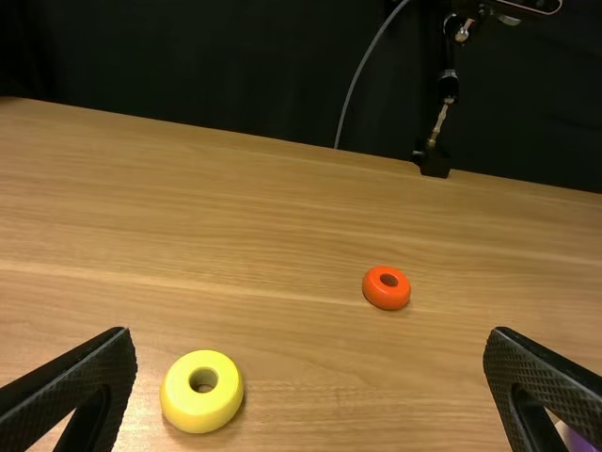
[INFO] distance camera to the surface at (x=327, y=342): 28.4 cm
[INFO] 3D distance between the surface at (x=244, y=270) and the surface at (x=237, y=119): 41.7 cm
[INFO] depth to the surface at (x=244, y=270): 33.3 cm
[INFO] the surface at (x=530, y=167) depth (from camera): 74.6 cm
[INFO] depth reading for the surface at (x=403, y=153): 71.7 cm
